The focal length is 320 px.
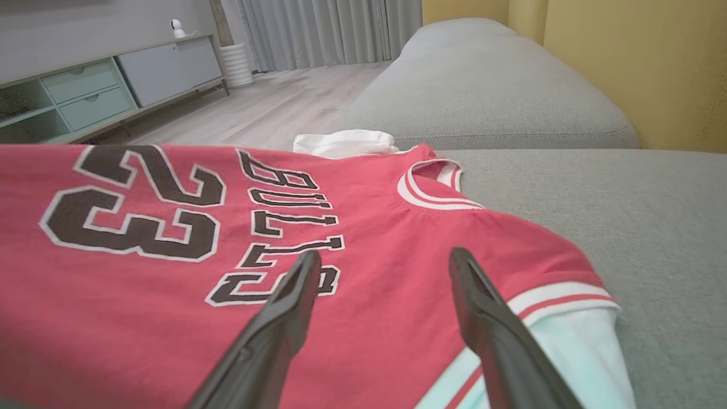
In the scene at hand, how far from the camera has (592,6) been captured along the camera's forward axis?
2.557ft

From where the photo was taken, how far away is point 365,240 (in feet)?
0.720

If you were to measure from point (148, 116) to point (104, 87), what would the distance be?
62.2 centimetres

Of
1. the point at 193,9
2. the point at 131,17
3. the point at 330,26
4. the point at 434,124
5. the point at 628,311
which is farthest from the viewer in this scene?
the point at 330,26

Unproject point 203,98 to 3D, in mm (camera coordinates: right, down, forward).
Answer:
(-1423, -941, 3000)

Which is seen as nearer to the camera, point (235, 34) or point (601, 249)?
point (601, 249)

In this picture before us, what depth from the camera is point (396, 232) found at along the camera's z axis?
218 millimetres

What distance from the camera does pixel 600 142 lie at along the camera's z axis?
1.562 feet

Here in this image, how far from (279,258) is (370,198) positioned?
0.304ft

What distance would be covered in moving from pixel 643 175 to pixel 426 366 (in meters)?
0.281

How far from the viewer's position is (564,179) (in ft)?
0.912

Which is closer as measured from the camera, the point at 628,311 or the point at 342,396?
the point at 342,396

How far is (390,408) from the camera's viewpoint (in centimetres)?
12.6

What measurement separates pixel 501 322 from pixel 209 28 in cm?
377.9

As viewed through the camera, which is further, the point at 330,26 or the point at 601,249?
the point at 330,26

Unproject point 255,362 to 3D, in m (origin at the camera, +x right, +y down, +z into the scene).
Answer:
(-0.023, 0.034, 0.067)

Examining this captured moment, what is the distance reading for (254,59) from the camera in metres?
3.847

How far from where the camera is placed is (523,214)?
23.6 centimetres

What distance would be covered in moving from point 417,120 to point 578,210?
37.8 cm

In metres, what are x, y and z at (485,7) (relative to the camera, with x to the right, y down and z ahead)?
(0.864, -1.393, 2.321)

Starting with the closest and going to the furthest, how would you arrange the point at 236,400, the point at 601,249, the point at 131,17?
the point at 236,400
the point at 601,249
the point at 131,17

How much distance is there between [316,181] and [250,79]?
3.367 m

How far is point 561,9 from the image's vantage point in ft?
3.475
